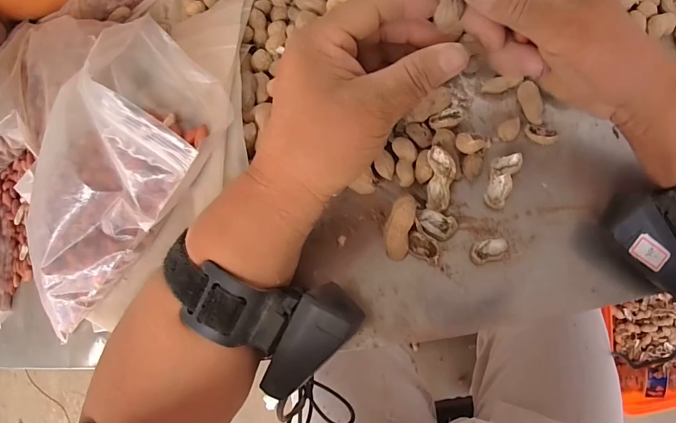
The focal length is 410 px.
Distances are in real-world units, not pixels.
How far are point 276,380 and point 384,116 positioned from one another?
14.9cm

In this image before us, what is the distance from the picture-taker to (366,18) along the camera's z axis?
0.598ft

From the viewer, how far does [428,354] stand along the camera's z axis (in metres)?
0.951

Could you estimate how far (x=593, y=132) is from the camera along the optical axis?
232 mm

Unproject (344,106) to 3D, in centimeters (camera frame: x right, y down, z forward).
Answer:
(0.2, -4.6, 17.8)

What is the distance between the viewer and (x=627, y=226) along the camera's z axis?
6.90 inches

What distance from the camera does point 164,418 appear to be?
0.646 feet

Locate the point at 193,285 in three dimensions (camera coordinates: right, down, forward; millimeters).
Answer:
(-72, 35, 192)

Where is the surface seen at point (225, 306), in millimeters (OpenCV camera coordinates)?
(-55, 44, 189)

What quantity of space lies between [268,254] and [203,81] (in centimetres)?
15.4

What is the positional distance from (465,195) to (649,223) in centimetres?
11.4

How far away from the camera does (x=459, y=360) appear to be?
95.7 centimetres

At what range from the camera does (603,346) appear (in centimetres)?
42.5

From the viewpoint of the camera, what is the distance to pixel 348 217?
0.258m

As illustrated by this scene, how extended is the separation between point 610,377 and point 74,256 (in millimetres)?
599

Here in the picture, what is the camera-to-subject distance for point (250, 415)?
95.8cm
